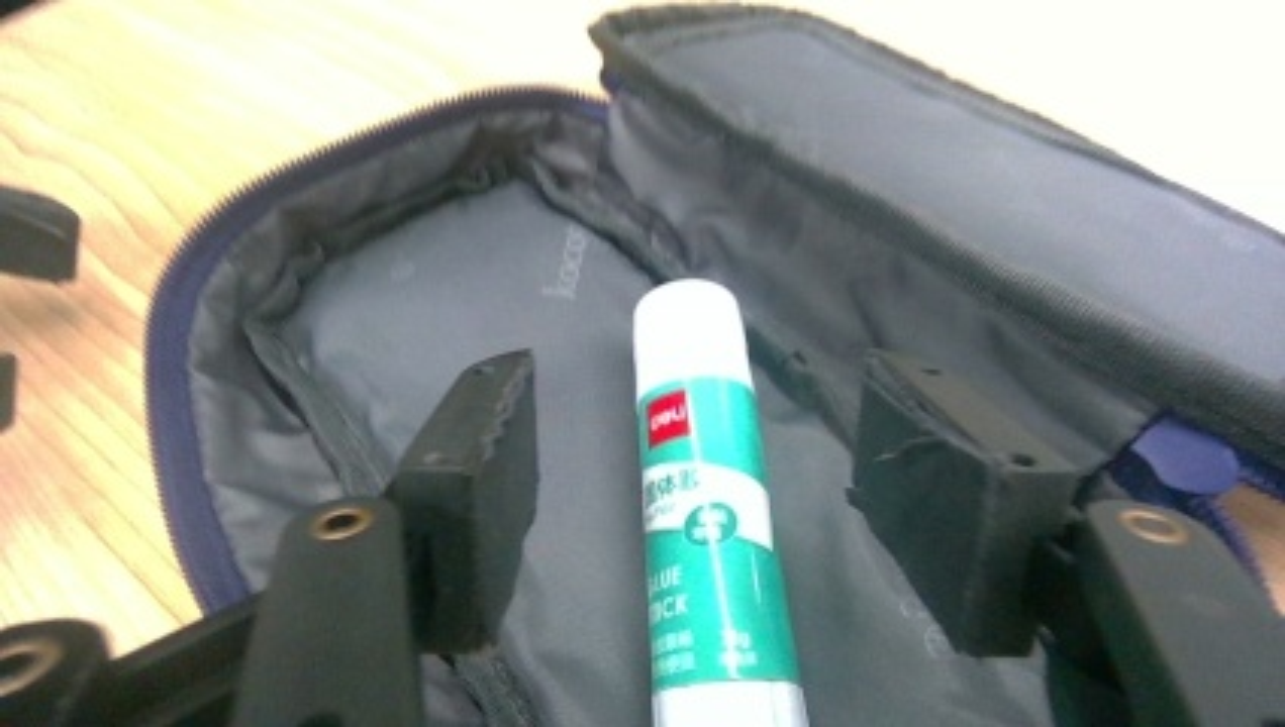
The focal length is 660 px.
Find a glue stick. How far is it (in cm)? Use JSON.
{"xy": [704, 501], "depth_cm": 11.8}
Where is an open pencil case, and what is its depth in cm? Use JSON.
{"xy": [459, 289], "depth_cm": 18.0}
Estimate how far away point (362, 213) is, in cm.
18.6
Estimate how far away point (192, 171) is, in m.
0.241
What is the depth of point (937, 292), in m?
0.135
